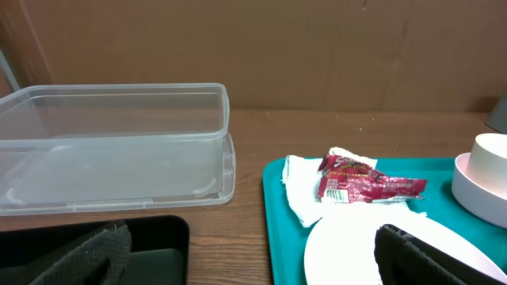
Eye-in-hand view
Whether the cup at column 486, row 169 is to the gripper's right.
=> yes
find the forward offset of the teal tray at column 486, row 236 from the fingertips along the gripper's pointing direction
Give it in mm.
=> Roughly 152 millimetres ahead of the tips.
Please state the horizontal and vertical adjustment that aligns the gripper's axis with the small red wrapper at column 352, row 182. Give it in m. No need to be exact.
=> Shift 0.13 metres right and 0.12 metres down.
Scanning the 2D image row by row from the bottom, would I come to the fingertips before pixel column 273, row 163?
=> Yes.
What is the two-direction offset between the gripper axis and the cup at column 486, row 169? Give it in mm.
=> The gripper should go 276 millimetres right and 88 millimetres down.
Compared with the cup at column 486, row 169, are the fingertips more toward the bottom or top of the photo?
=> The fingertips are closer to the bottom edge than the cup at column 486, row 169.
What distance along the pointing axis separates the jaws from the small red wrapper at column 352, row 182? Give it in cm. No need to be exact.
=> The small red wrapper at column 352, row 182: 21 centimetres.
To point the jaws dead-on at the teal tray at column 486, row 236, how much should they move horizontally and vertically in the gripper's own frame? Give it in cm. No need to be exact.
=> Move 27 centimetres right and 16 centimetres down.
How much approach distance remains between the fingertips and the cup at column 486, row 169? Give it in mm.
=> 188 millimetres or so.
